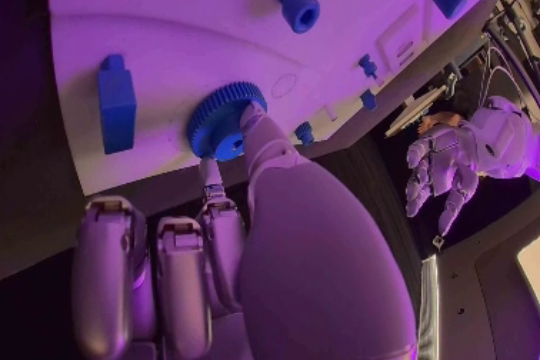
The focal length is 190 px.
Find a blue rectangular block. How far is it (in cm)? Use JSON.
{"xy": [116, 100], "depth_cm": 5.0}
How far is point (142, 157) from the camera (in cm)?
11.6
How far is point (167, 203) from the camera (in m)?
0.222
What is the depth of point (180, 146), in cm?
13.4
